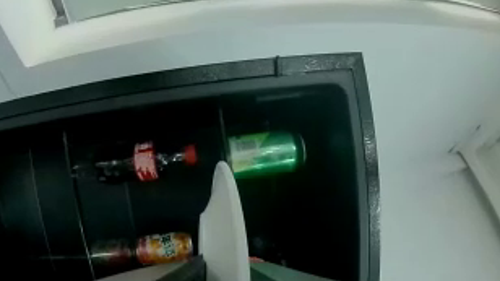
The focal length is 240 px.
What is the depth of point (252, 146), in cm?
32.8
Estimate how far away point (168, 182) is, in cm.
50.1
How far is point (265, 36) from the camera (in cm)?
61.7
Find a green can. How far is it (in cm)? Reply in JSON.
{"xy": [262, 153], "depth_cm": 32.7}
